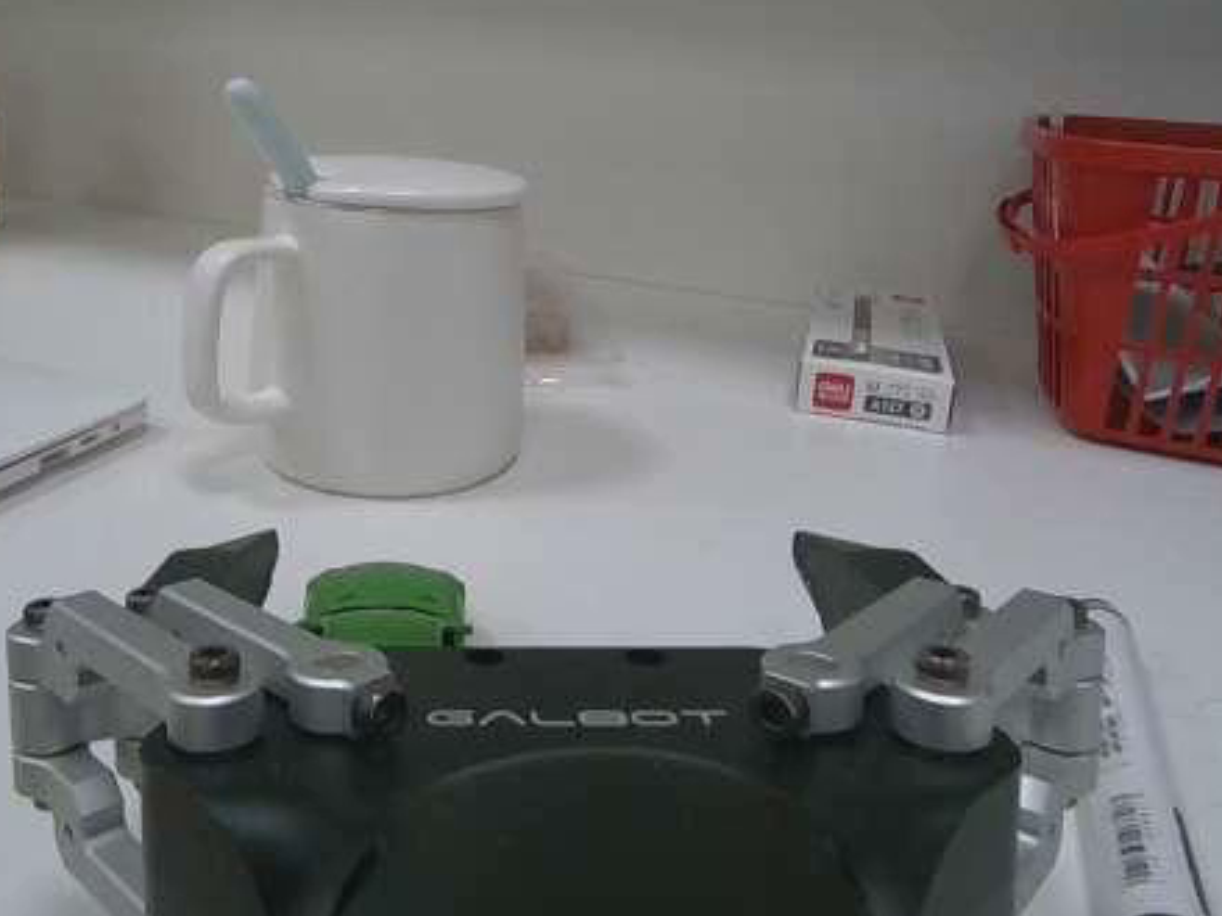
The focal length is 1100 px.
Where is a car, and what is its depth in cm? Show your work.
Location: (385, 602)
Edges: (302, 608), (466, 608)
Apparent span = 466 - 302 = 164 px
Real span ~ 3.7 cm
Depth = focal length * real span / apparent span = 1100 * 3.7 / 164 = 24.8 cm
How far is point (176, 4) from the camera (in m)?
0.731
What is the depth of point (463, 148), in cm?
67.0
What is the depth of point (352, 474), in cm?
33.5
